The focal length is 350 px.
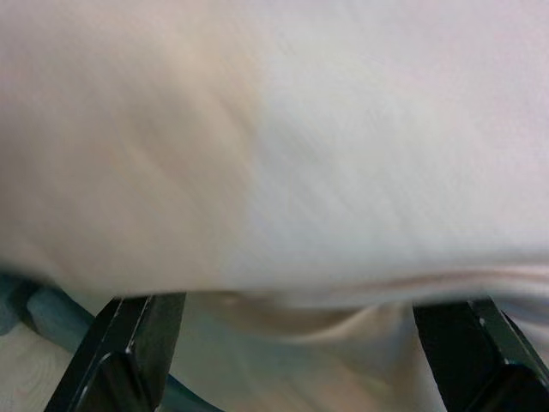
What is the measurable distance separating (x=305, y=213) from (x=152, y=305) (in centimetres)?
4.0

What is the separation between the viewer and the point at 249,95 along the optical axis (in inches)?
2.44

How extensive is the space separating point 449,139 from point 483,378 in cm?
4.8

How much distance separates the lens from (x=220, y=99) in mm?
62

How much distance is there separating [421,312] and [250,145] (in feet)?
0.173

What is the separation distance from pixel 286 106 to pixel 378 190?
0.90 inches

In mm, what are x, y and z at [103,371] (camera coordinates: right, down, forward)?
(-32, 31, 65)

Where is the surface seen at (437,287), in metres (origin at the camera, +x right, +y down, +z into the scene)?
(0.034, 0.017, 0.074)

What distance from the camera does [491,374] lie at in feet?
0.224

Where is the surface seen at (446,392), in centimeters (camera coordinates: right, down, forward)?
(3.8, 4.3, 7.9)

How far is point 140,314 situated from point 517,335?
78mm

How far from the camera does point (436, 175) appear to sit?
65mm

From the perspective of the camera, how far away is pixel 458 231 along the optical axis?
6.7cm

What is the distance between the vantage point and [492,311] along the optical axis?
0.075 meters

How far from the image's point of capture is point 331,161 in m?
0.064

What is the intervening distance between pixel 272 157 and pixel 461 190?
0.036 m

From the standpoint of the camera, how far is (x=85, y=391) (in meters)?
0.061

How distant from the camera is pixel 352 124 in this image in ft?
0.209
